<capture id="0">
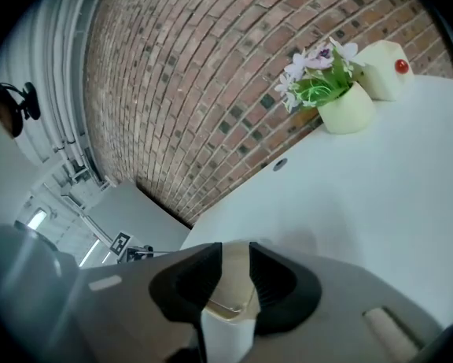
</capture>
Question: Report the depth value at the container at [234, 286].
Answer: approx. 6.5 in

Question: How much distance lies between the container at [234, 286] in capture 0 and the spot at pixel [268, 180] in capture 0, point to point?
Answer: approx. 11.6 in

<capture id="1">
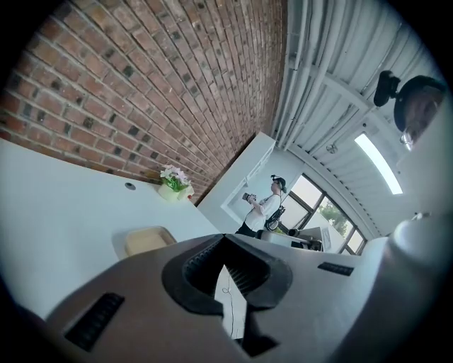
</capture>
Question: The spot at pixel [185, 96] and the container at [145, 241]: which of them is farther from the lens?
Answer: the spot at pixel [185, 96]

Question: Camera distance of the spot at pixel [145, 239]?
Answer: approx. 10.7 in

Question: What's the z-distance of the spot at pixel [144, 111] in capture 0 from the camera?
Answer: approx. 20.6 in

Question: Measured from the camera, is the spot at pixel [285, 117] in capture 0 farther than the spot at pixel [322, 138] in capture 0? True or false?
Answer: true

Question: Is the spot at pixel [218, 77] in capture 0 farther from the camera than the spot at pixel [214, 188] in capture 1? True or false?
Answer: false

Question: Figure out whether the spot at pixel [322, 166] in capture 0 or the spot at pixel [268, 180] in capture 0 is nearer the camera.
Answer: the spot at pixel [322, 166] in capture 0

